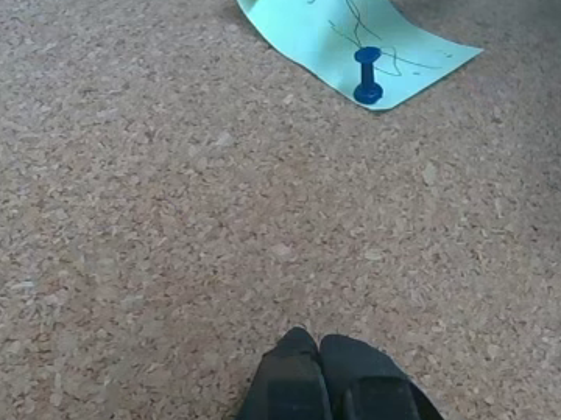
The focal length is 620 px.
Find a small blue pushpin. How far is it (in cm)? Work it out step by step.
Pixel: (370, 91)
Edge pixels: (368, 47), (368, 105)
Size in the image = 105 - 47 = 58 px
Actual size ≈ 1.4 cm
Distance from the camera = focal length · actual size / size in the image = 620 · 1.4 / 58 = 15.0 cm
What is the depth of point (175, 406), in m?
0.10
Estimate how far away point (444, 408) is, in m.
0.10
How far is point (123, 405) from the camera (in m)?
0.10
